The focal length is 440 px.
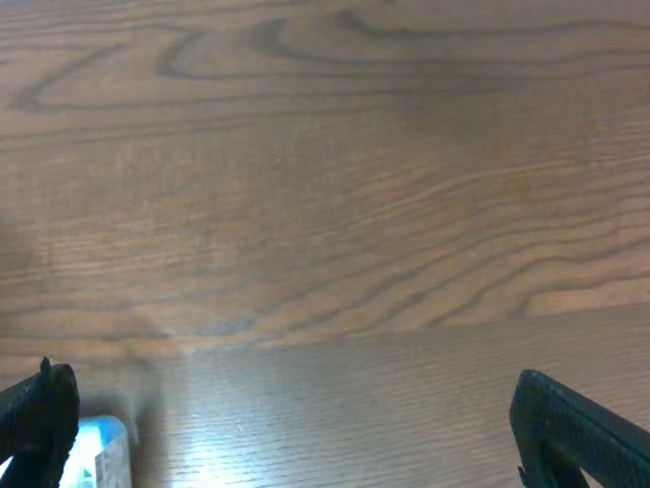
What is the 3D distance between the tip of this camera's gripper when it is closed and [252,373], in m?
0.275

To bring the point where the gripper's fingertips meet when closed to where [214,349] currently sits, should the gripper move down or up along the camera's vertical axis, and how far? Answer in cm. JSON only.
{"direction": "down", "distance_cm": 5.2}

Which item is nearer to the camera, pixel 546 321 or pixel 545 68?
pixel 546 321

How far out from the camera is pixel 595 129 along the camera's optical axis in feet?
1.273

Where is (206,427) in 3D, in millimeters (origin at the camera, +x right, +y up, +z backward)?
(-96, -149, -349)

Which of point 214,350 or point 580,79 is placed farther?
point 580,79

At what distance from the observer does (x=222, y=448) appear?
34.7cm

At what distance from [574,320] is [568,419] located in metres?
0.328

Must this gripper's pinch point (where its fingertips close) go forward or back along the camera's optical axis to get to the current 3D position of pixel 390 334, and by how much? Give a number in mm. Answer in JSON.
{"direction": "forward", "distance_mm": 267}

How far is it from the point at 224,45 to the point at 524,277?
0.329 meters

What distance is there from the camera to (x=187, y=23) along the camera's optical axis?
39.4 centimetres

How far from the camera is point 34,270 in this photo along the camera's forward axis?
1.189 feet

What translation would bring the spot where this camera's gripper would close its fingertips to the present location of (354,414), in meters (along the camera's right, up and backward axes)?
(0.030, -0.101, -0.258)

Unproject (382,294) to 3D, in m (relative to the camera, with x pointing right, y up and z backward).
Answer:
(0.046, -0.042, -0.366)

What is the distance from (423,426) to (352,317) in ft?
0.330

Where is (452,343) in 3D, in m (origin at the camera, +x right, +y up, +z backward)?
(0.102, -0.080, -0.362)

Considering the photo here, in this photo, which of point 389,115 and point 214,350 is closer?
point 214,350

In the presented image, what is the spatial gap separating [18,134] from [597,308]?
1.707ft

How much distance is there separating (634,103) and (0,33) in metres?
0.575

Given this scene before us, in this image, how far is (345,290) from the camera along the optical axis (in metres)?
0.365

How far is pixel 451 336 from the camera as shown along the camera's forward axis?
0.362 m

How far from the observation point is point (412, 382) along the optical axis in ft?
1.172

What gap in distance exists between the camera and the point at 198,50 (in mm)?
391

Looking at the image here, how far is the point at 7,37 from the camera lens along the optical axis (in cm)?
38.8

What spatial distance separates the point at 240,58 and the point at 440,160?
19.9 cm
